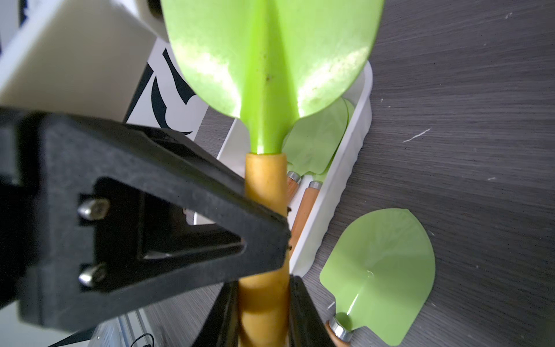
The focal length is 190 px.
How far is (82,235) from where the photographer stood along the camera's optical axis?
0.190 feet

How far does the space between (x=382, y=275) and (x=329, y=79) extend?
0.157 metres

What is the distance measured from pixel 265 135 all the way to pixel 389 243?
0.156 metres

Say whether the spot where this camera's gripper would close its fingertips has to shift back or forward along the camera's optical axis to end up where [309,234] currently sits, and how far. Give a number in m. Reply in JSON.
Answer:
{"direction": "forward", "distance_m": 0.061}

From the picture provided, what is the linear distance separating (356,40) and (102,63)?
0.095 metres

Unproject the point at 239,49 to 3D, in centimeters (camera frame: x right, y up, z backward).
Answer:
(-1.0, 4.2, -7.0)

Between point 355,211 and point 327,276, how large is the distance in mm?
67

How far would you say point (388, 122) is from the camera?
206 millimetres

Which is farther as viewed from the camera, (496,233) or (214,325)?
(496,233)

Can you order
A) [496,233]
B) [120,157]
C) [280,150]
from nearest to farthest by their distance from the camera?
[120,157] < [280,150] < [496,233]

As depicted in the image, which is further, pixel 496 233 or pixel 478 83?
pixel 478 83

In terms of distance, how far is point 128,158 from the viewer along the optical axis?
5.6cm

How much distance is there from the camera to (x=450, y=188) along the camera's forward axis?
159 mm

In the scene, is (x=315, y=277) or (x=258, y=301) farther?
(x=315, y=277)

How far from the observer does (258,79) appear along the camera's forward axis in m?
0.070

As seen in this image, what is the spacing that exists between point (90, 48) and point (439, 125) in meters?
0.246

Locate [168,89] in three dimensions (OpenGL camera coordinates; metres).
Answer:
(-0.240, 0.193, -0.473)

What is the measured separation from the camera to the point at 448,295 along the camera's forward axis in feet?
0.463

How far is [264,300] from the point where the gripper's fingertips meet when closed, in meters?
0.023

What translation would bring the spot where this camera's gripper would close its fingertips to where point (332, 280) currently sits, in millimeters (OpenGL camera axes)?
(60, -40, -85)

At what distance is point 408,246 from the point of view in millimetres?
158

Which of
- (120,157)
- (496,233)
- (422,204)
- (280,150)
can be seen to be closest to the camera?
(120,157)

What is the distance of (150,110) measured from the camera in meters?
0.456

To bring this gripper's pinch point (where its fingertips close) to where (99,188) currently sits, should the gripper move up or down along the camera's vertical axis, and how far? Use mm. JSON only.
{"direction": "up", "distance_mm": 47}

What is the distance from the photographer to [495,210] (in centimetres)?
14.0

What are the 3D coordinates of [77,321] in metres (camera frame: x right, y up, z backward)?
(-0.060, -0.043, -0.061)

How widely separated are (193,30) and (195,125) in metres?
0.494
